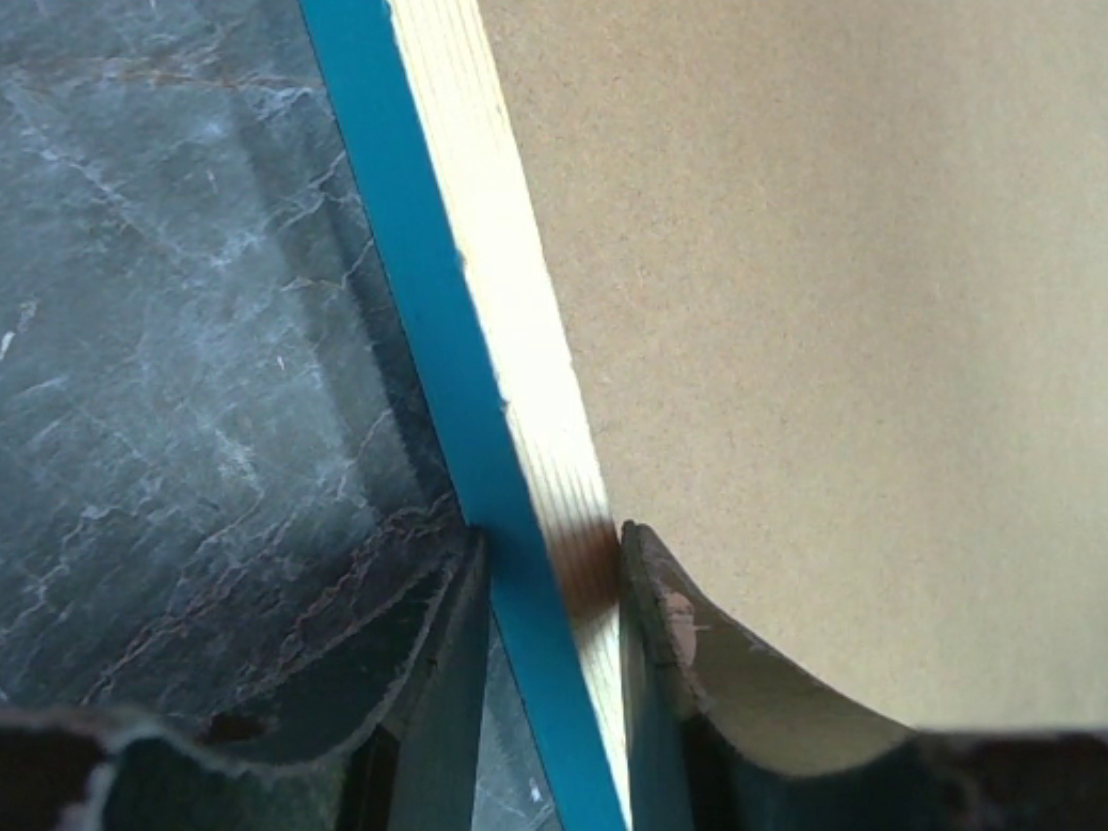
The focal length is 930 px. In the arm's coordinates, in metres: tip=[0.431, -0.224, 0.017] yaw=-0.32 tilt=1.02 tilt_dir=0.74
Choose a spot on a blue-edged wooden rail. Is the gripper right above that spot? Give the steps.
Blue-edged wooden rail: pixel (492, 280)
Spot straight below the gripper: (547, 547)
Offset right in the image ≈ -0.017 m
Offset up in the image ≈ 0.041 m
Image right, in the arm's axes = (cos(yaw), sin(yaw)) = (cos(-0.32), sin(-0.32)) = (0.949, -0.315)
Image up, in the arm's axes = (-sin(yaw), cos(yaw)) = (0.315, 0.949)
Move = offset right * image right + offset up * image up = -0.017 * (0.949, -0.315) + 0.041 * (0.315, 0.949) = (-0.003, 0.044) m
Goal = tip + move = (0.431, -0.224) + (-0.003, 0.044) = (0.428, -0.180) m
Length of the move = sqrt((-0.003)^2 + 0.044^2) = 0.044 m
Lined up (within 0.02 m)? 0.044 >= 0.02, so no
